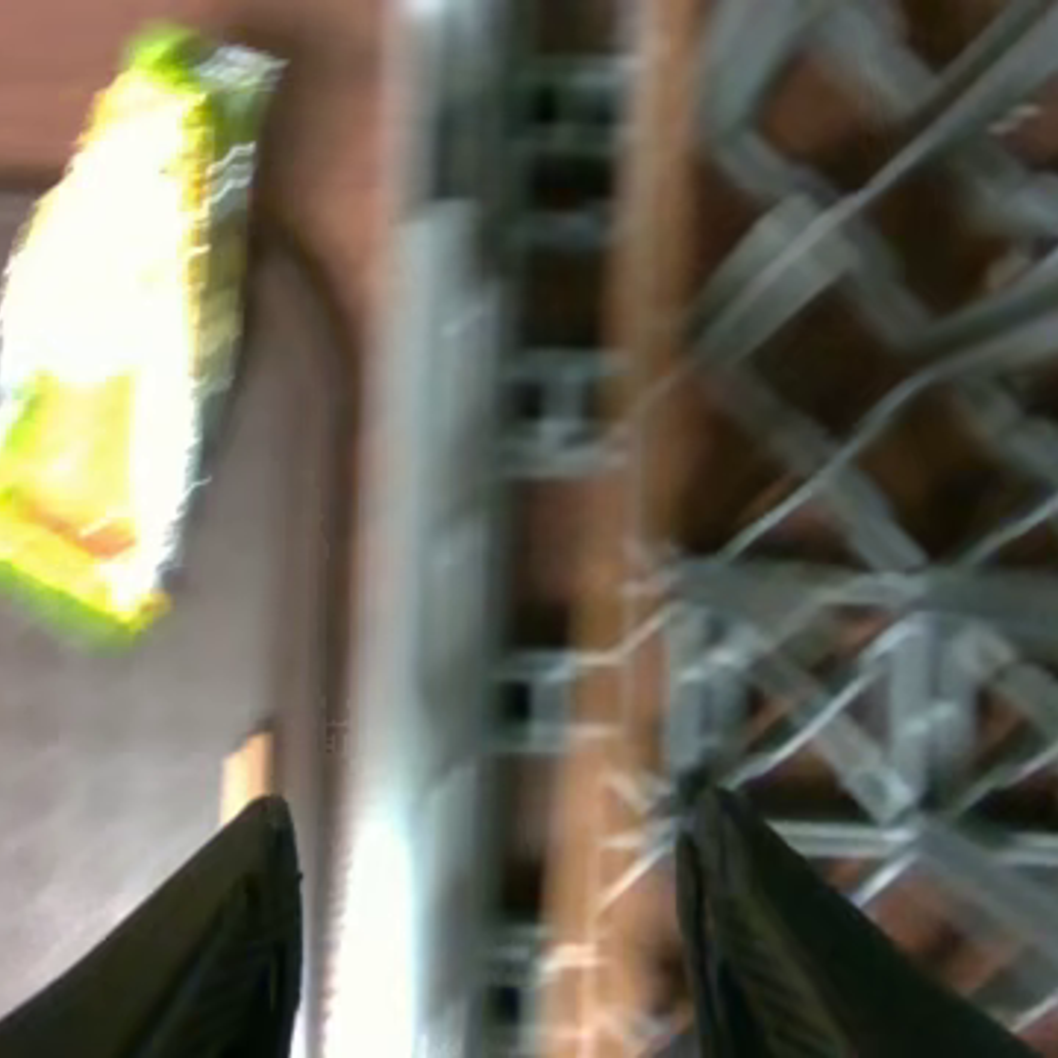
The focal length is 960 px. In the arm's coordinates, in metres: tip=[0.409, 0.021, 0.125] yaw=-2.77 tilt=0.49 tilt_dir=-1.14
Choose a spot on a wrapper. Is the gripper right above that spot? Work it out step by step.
Wrapper: pixel (74, 480)
Spot straight below the gripper: (492, 715)
Offset right in the picture ≈ -0.096 m
Offset up in the picture ≈ 0.052 m
Picture right, in the arm's axes = (cos(yaw), sin(yaw)) = (cos(-2.77), sin(-2.77)) = (-0.932, -0.363)
Picture up, in the arm's axes = (-sin(yaw), cos(yaw)) = (0.363, -0.932)
Move = offset right * picture right + offset up * picture up = -0.096 * (-0.932, -0.363) + 0.052 * (0.363, -0.932) = (0.108, -0.014) m
Goal = tip + move = (0.409, 0.021) + (0.108, -0.014) = (0.517, 0.007) m
Length of the move = sqrt(0.108^2 + (-0.014)^2) = 0.109 m
Lined up (within 0.02 m)? 0.109 >= 0.02, so no
